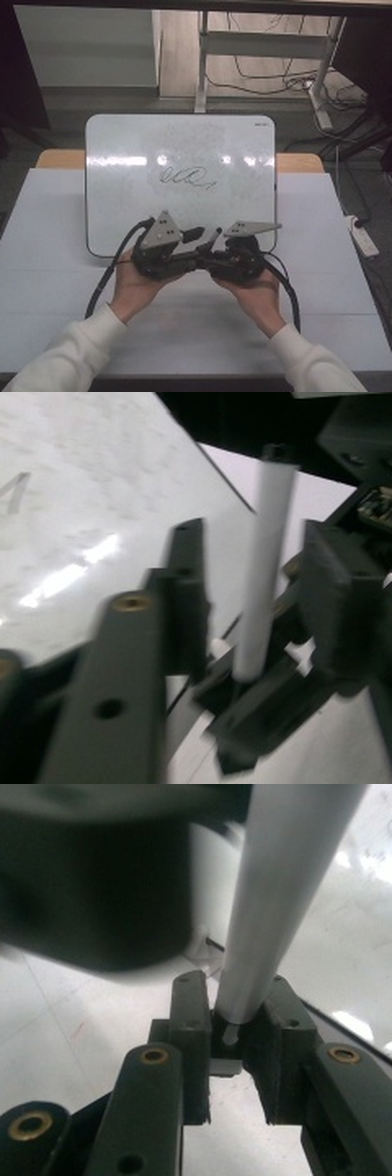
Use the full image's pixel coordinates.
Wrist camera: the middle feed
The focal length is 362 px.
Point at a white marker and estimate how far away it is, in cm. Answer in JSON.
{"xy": [265, 575], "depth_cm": 10.8}
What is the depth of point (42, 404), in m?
0.221
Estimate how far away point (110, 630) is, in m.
0.070
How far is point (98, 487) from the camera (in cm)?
22.5
